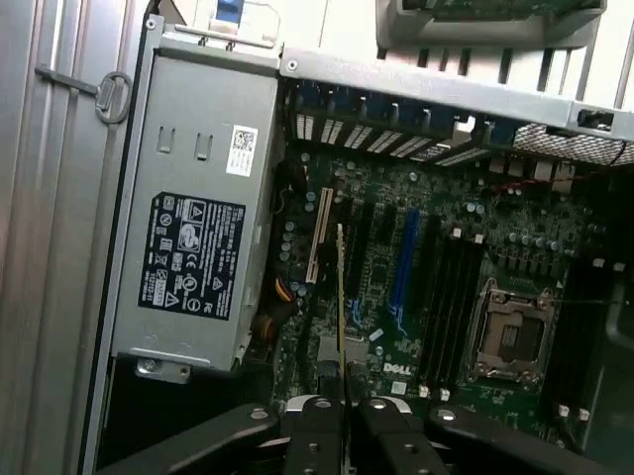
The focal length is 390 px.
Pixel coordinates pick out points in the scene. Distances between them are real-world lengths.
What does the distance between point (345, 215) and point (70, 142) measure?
0.266 m

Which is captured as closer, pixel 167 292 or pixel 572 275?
pixel 167 292

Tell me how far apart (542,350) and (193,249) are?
34.2 cm

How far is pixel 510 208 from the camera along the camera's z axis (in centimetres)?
36.4

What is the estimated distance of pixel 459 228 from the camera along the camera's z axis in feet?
1.178

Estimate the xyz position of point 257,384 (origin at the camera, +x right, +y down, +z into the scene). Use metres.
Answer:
(-0.035, 0.085, 0.234)

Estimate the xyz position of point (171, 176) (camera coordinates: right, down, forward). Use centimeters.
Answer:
(-7.7, -3.5, 20.9)

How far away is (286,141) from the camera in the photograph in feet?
1.096

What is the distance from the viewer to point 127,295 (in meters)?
0.213

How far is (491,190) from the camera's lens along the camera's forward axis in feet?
1.181

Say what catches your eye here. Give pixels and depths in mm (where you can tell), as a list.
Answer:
- processor socket (510, 331): 370 mm
- ram (341, 297)
- motherboard (370, 248): 363 mm

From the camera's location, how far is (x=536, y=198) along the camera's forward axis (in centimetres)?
36.4

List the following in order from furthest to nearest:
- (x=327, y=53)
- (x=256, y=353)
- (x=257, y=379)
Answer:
(x=256, y=353) > (x=257, y=379) > (x=327, y=53)

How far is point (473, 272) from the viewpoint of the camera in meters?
0.365

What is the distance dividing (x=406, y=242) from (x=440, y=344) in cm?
10.3

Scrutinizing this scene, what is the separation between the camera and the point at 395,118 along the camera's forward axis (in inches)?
9.68

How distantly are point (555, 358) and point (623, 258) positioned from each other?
0.115 meters

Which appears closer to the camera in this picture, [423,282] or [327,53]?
[327,53]
